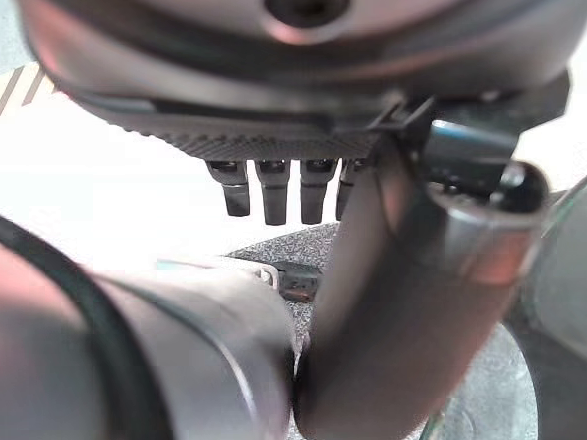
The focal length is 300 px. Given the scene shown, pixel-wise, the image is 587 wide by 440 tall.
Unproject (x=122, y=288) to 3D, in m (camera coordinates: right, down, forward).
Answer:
(-0.036, 0.015, 0.064)

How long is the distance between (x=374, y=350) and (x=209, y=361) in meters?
0.036

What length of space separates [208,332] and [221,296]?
0.77 inches

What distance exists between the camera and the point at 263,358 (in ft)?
0.259

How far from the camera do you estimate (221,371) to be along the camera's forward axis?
6.5 cm

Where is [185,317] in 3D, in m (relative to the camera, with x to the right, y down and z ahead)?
(-0.024, 0.022, 0.068)

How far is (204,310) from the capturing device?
74 mm

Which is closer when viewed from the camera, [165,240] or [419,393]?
[419,393]

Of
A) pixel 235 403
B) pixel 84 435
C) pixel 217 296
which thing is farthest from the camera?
pixel 217 296

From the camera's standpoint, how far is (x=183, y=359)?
60 mm

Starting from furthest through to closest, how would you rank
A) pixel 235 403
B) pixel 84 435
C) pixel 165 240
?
pixel 165 240, pixel 235 403, pixel 84 435

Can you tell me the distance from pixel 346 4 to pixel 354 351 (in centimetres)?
6.6

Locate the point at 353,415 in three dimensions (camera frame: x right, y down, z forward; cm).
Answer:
(1.6, 5.3, 7.9)

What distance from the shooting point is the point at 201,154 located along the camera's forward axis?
9.2 centimetres

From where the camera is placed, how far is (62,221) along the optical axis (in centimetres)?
60.8

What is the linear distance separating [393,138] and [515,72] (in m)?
0.021

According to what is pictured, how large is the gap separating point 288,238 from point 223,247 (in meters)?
0.131

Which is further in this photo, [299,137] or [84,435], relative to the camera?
[299,137]

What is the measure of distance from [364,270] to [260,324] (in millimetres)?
41

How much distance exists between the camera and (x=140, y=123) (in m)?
0.066

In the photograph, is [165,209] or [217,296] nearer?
[217,296]

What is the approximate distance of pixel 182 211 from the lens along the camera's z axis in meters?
0.611

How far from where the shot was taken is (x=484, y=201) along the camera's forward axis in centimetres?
5.5
